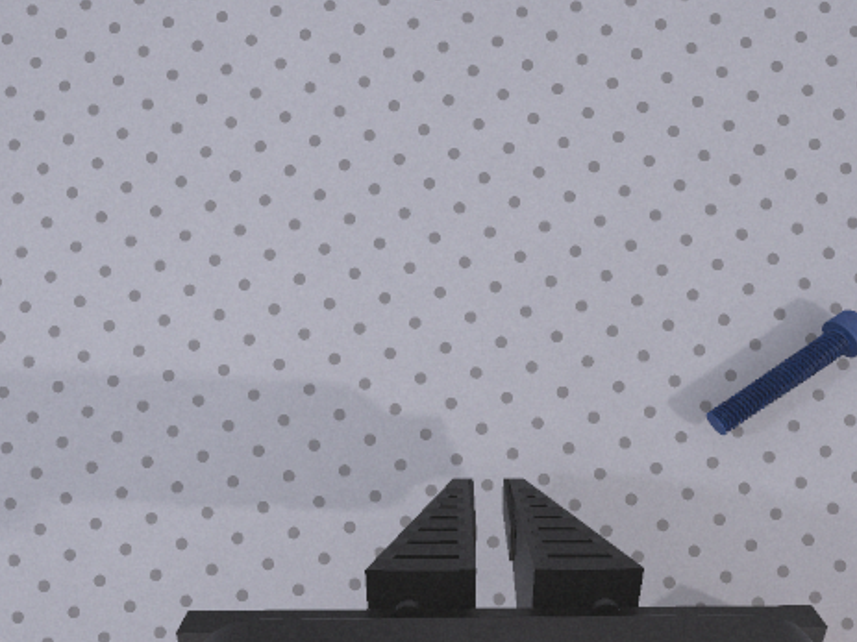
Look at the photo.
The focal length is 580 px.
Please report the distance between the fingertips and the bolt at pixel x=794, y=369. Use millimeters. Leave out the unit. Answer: 92
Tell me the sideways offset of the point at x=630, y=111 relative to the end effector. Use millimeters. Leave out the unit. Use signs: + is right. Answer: 45
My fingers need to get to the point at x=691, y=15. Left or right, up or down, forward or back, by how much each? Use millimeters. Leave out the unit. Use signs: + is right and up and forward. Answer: 64, 120, 73
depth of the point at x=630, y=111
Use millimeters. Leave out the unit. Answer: 175
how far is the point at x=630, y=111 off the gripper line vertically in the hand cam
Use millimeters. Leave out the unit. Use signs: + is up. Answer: 93
